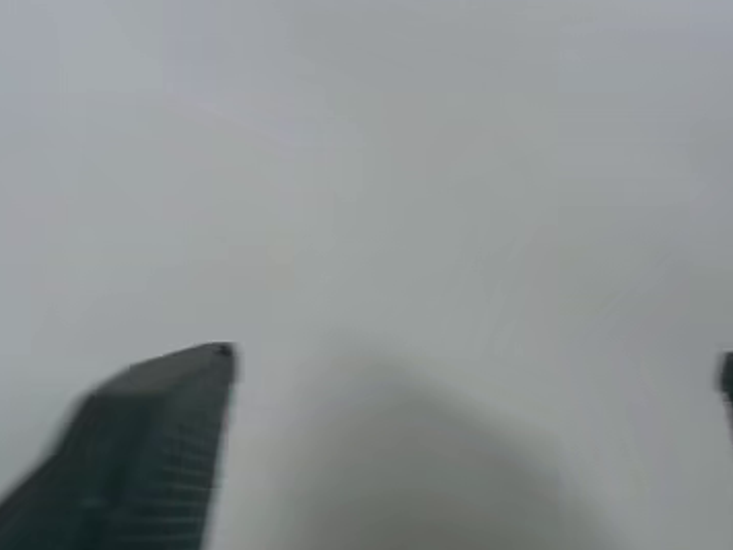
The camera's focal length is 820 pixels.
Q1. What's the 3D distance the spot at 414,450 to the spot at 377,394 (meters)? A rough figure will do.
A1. Around 0.01 metres

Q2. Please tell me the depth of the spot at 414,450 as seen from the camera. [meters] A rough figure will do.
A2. Around 0.12 metres

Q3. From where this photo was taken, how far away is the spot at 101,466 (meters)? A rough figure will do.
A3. Around 0.07 metres

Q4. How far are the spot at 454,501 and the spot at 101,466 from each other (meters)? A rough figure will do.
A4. Around 0.06 metres

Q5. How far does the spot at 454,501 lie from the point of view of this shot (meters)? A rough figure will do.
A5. Around 0.11 metres

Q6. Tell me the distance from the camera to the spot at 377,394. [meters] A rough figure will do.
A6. Around 0.12 metres

